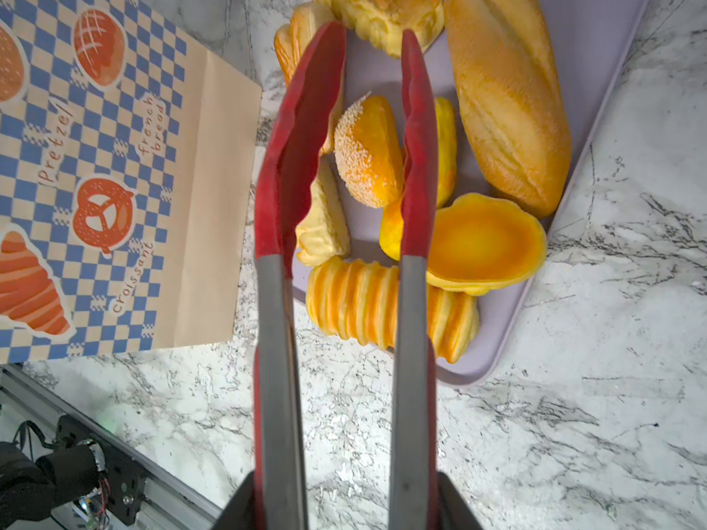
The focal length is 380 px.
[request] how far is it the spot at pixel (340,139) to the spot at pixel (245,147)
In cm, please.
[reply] 16.7
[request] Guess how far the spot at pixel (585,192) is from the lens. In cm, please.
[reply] 29.3
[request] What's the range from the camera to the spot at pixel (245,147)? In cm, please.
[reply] 43.0
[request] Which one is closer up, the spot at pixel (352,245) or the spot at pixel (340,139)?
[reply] spot at pixel (340,139)
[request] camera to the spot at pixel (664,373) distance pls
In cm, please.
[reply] 26.1
